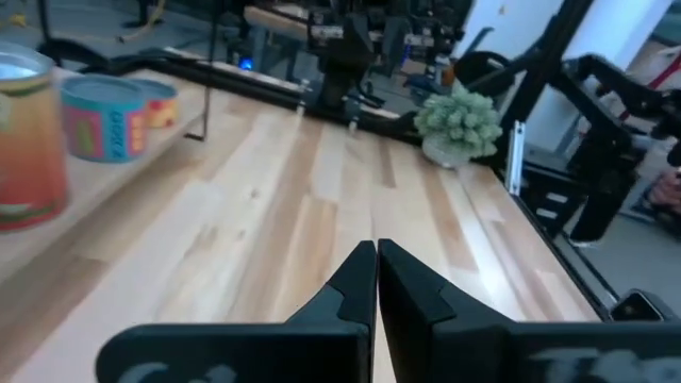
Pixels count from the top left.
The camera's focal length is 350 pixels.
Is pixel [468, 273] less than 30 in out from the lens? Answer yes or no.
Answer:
yes
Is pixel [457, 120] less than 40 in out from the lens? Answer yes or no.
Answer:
yes
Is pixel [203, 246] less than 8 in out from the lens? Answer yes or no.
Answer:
no
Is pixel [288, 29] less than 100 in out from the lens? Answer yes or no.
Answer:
yes
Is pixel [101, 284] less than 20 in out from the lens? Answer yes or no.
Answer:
yes
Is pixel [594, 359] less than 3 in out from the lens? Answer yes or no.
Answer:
yes
